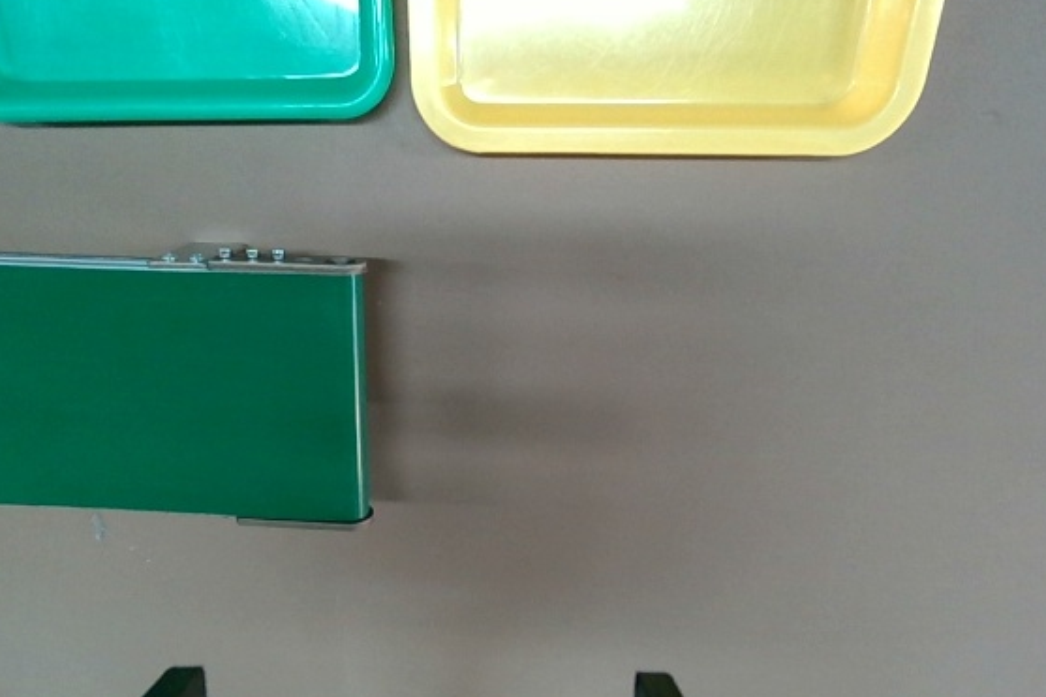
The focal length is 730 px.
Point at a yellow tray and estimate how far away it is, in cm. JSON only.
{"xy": [802, 64], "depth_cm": 39.2}
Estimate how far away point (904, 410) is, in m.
0.47
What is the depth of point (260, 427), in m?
0.42
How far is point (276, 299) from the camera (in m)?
0.39
